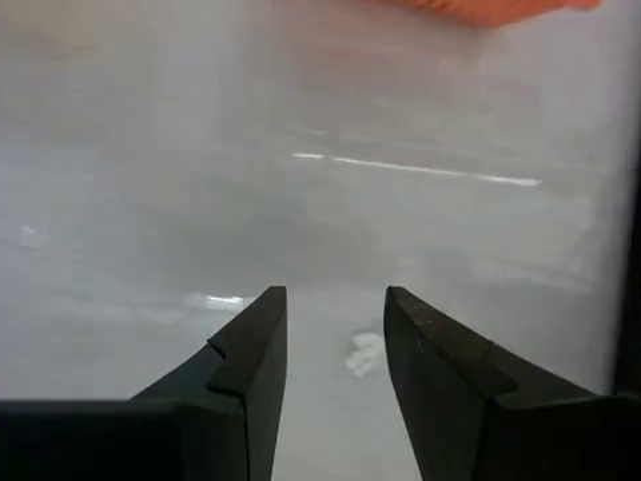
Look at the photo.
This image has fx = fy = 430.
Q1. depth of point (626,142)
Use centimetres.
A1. Close to 23.7 centimetres.

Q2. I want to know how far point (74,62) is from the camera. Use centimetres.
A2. It's roughly 19.9 centimetres from the lens.

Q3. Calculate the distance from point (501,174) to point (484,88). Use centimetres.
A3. Estimated: 4.5 centimetres.

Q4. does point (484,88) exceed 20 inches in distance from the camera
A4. no

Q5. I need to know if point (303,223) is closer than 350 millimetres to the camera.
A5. yes

